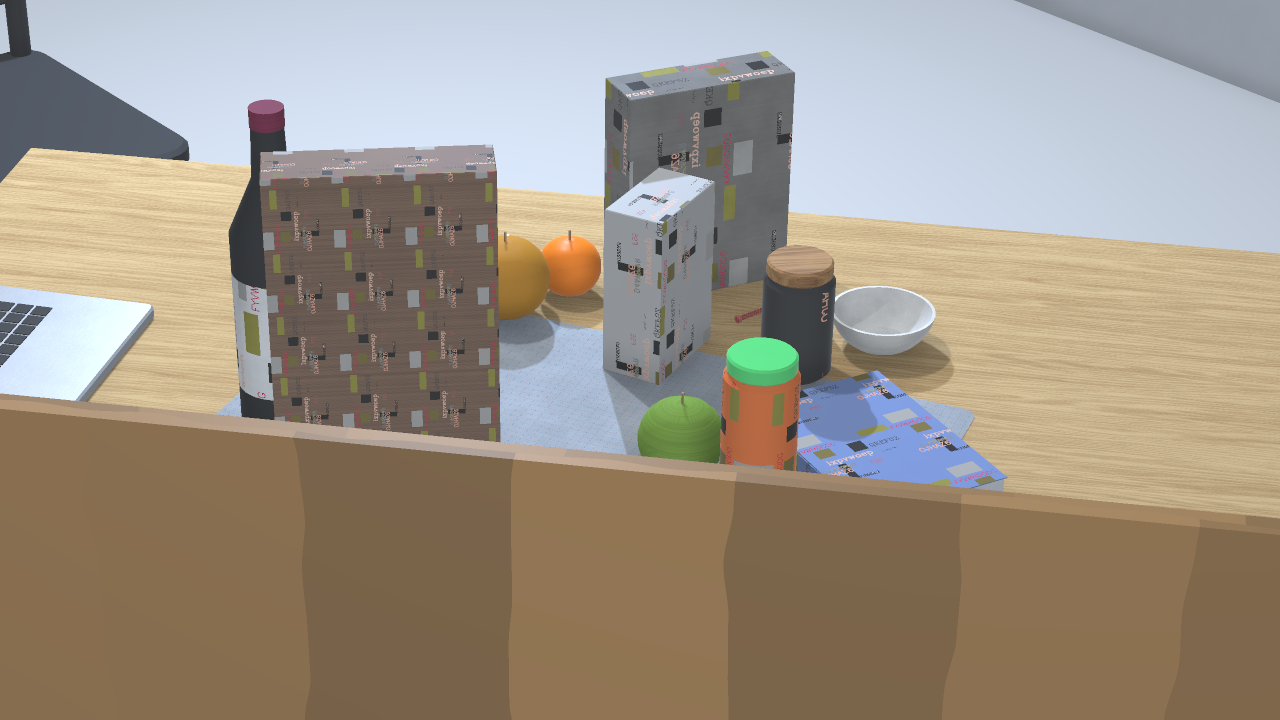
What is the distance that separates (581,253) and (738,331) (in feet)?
0.56

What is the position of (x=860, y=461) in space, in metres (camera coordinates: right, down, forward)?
(0.189, 0.087, 2.189)

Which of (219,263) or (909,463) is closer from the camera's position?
(909,463)

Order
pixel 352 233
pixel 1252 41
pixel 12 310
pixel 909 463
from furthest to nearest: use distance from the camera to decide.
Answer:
pixel 1252 41 > pixel 12 310 > pixel 909 463 > pixel 352 233

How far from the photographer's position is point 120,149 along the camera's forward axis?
318.6 cm

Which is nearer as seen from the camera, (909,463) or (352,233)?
(352,233)

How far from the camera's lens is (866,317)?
2.43 metres

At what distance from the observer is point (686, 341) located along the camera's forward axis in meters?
2.36

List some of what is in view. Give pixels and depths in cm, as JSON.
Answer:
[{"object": "box", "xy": [384, 288], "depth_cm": 206.5}]

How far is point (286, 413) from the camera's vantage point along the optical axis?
2.11 meters

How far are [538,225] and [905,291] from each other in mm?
409

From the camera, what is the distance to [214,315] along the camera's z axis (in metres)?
2.44

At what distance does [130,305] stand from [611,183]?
0.47m

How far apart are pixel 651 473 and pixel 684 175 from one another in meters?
0.67

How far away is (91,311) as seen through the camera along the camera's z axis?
95.04 inches

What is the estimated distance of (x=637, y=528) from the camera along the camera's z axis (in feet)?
5.71

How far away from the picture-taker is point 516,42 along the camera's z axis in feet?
15.40

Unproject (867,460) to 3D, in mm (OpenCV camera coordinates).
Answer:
(195, 86, 2190)
